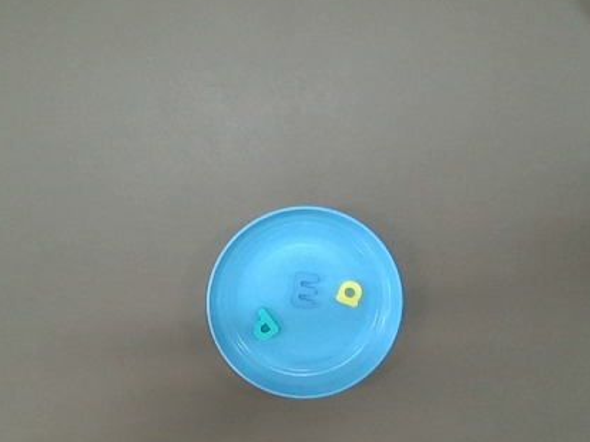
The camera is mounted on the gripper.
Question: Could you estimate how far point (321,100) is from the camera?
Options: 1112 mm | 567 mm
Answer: 567 mm

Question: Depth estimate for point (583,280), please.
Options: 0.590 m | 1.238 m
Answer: 0.590 m

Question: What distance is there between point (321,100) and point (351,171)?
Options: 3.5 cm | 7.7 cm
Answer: 7.7 cm

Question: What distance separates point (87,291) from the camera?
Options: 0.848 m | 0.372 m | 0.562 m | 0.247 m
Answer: 0.562 m

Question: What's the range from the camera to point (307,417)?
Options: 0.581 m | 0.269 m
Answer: 0.581 m

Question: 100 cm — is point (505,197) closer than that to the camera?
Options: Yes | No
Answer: Yes

